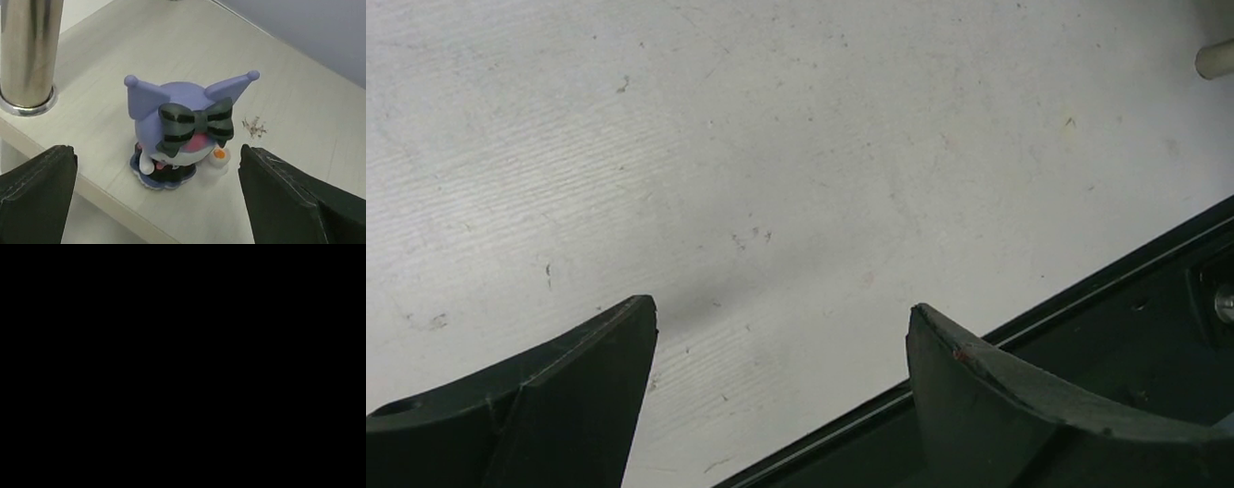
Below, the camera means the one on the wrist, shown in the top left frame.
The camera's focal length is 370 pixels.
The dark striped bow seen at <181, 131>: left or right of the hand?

Right

